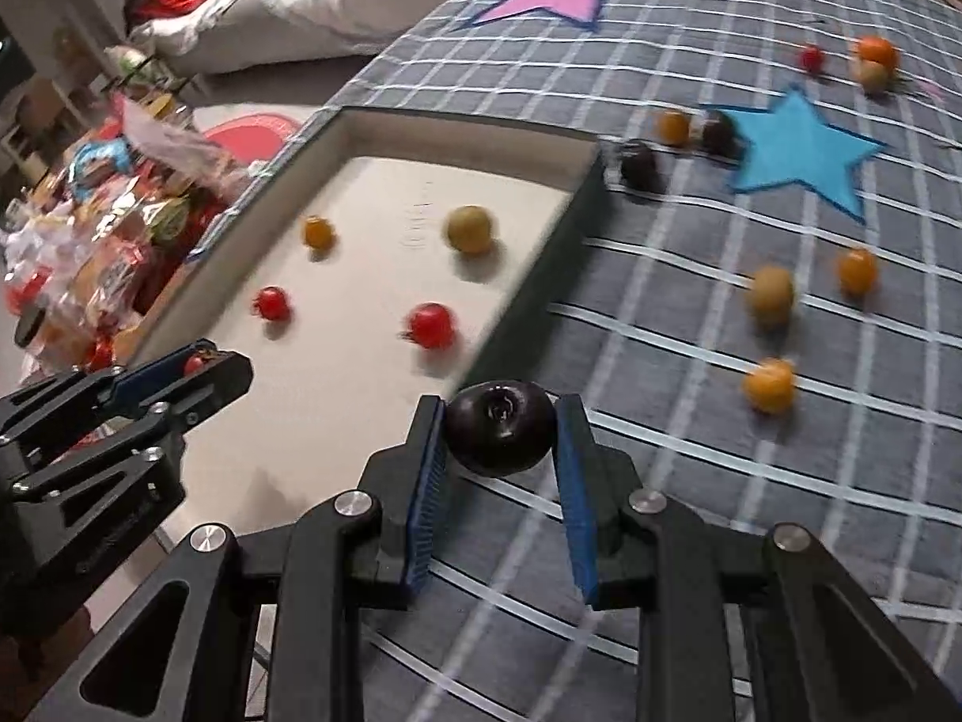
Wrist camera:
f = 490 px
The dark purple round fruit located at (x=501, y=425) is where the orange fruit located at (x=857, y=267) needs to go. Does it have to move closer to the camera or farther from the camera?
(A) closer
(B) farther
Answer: (A)
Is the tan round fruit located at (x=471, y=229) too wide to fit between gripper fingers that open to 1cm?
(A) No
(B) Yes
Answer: (B)
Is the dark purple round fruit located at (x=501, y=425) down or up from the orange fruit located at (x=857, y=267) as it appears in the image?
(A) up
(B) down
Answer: (B)
